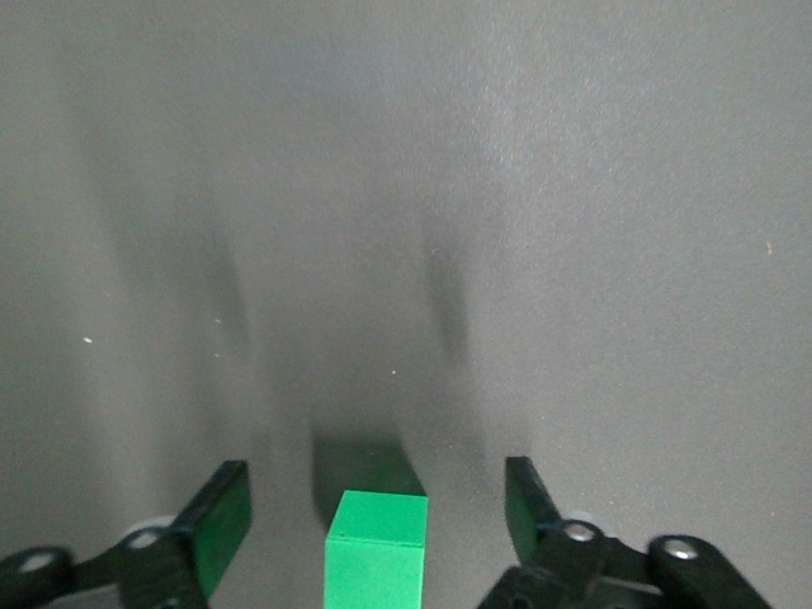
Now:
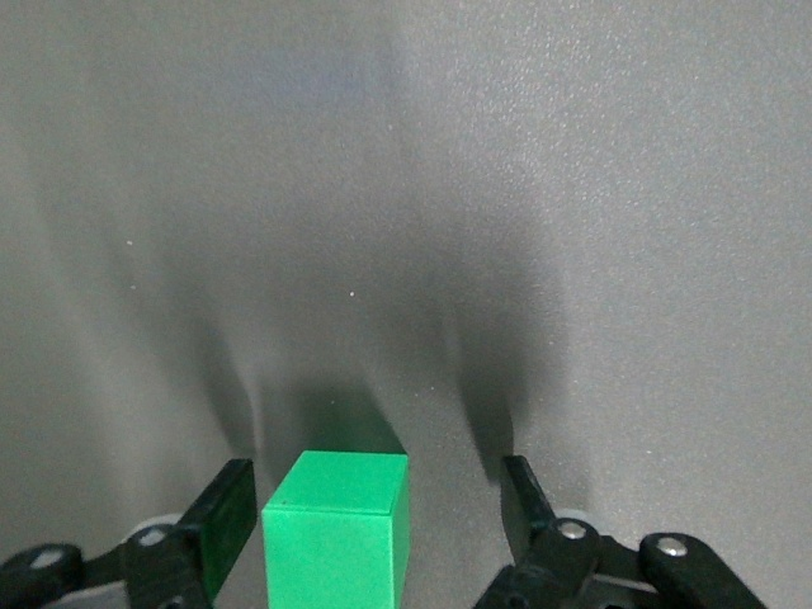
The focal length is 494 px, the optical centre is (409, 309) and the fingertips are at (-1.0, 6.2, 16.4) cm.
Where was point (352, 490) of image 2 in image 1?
[391, 525]
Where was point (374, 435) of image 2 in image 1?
[402, 479]
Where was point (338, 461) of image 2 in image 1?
[375, 500]
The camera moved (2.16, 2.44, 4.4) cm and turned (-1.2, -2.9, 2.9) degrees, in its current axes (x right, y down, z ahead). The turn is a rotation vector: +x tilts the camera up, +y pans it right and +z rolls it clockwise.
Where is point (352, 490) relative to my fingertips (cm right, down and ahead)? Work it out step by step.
Match in image 1: (391, 525)
Lens distortion: small
Corrected for the turn = (391, 525) rotated by (1.2, 2.9, -2.9) degrees = (427, 513)
Shift in x = 427 − 352 = 75 px
Pixels from centre = 427 − 409 = 18 px
Depth = (focal length × move right − pixels from centre × move ahead) / shift = (494 × 2.16 − 18 × 4.4) / 75 = (1067.04 − 79.2) / 75 = 987.84 / 75 = 13.2 cm
Right of the camera = (x − centre x) × depth / focal length = (352 − 409) × 13.2 / 494 = -1.5 cm
Down from the camera = (y − centre y) × depth / focal length = (490 − 309) × 13.2 / 494 = 4.8 cm
From the fingertips = (right, down, depth) − fingertips = (-1.5, 4.8, 13.2) − (-1.0, 6.2, 16.4) = (-0.5, -1.4, -3.2) cm
If I closed now, would that point be between the fingertips? maybe
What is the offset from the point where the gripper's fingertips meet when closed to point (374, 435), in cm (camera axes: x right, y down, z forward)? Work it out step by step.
Match in image 1: (402, 479)
Lens distortion: small
Corrected for the turn = (402, 479) rotated by (1.2, 2.9, -2.9) degrees = (435, 467)
Shift in x = 435 − 374 = 61 px
Pixels from centre = 435 − 409 = 26 px
Depth = (focal length × move right − pixels from centre × move ahead) / shift = (494 × 2.16 − 26 × 4.4) / 61 = (1067.04 − 114.4) / 61 = 952.64 / 61 = 15.6 cm
Right of the camera = (x − centre x) × depth / focal length = (374 − 409) × 15.6 / 494 = -1.1 cm
Down from the camera = (y − centre y) × depth / focal length = (435 − 309) × 15.6 / 494 = 4.0 cm
From the fingertips = (right, down, depth) − fingertips = (-1.1, 4.0, 15.6) − (-1.0, 6.2, 16.4) = (-0.1, -2.2, -0.8) cm
If I closed now, would that point be between the fingertips? no
